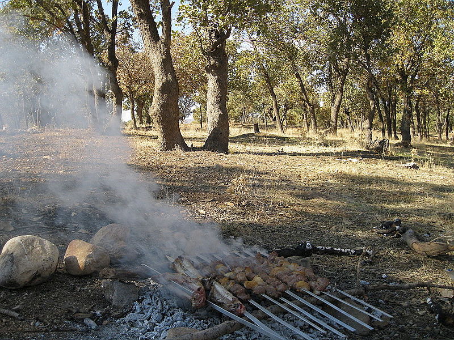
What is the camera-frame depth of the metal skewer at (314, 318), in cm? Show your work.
Edge pixels: (286, 291), (344, 339)
Actual span across the line of sight ≈ 45.0 cm
Apparent span = √((344 - 286)² + (339 - 291)²) = 75 px
Focal length ≈ 350 px
Depth = focal length × actual span / apparent span = 350 × 45.0 / 75 = 210.0 cm
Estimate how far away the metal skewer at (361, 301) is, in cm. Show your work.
Edge pixels: (336, 290), (392, 317)
Actual span across the line of sight ≈ 40.4 cm
Apparent span = √((392 - 336)² + (317 - 290)²) = 62 px
Depth = focal length × actual span / apparent span = 350 × 40.4 / 62 = 228.1 cm
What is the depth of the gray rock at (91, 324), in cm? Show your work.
Edge pixels: (84, 318), (96, 328)
Actual span across the line of sight ≈ 9.7 cm
Apparent span = √((96 - 84)² + (328 - 318)²) = 16 px
Depth = focal length × actual span / apparent span = 350 × 9.7 / 16 = 212.2 cm
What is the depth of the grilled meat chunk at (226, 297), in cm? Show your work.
Edge pixels: (210, 288), (243, 313)
Actual span across the line of sight ≈ 26.4 cm
Apparent span = √((243 - 210)² + (313 - 288)²) = 41 px
Depth = focal length × actual span / apparent span = 350 × 26.4 / 41 = 225.4 cm
